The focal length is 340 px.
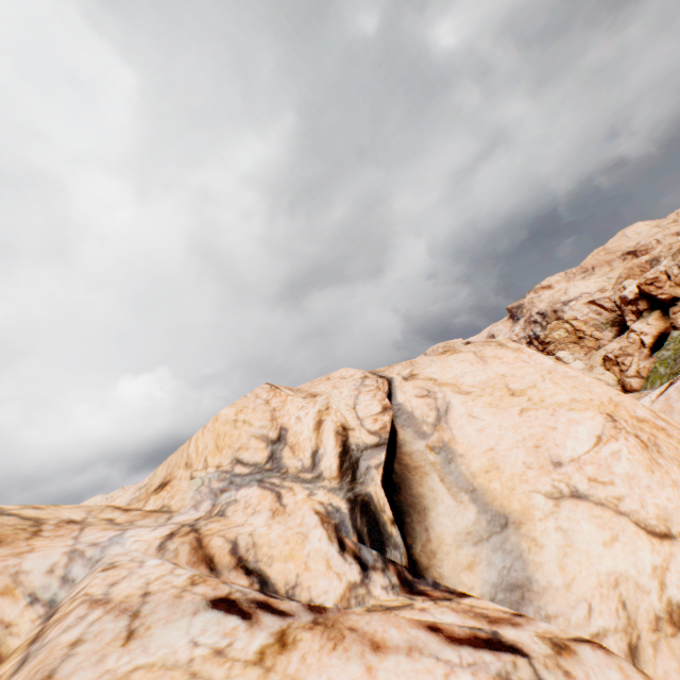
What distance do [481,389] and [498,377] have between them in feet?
3.29

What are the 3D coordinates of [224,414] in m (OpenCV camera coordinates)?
(-2.87, 1.87, 8.47)

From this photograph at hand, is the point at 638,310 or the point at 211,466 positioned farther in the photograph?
the point at 638,310

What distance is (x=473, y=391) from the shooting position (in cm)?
1093

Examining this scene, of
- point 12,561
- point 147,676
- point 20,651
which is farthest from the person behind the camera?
point 12,561

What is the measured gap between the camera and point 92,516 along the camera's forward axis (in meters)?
5.84

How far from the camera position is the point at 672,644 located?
5.93m

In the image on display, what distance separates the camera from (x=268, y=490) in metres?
6.75

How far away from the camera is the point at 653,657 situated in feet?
19.1

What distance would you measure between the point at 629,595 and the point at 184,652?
7897mm

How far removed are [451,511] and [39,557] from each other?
24.2ft

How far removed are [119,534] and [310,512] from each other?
3.01 metres

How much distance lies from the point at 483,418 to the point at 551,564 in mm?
3809

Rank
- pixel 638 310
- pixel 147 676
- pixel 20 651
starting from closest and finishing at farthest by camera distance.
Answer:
pixel 147 676 → pixel 20 651 → pixel 638 310

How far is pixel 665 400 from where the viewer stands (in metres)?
11.8

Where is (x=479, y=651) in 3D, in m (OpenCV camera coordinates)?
(1.36, 3.03, 3.30)

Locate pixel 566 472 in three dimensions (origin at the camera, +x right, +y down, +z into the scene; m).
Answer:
(5.50, 3.21, 8.25)

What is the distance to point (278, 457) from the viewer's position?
757 cm

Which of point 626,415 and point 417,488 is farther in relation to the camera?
point 626,415

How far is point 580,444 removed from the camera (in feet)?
29.1

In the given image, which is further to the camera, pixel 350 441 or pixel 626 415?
pixel 626 415

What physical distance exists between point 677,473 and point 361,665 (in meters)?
9.55

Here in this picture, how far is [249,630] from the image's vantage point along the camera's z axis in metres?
3.38
